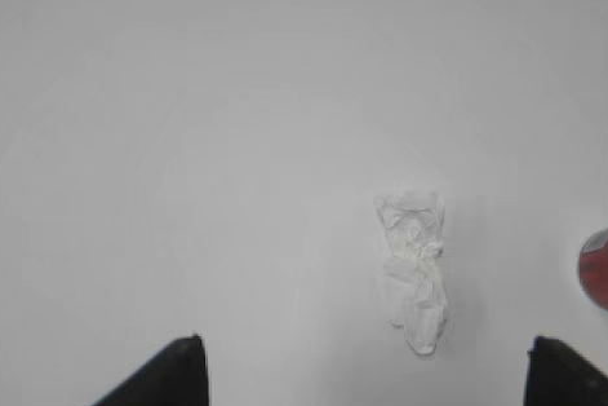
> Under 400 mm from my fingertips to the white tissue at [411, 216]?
Yep
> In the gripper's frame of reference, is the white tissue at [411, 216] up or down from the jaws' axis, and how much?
Down by 72 mm
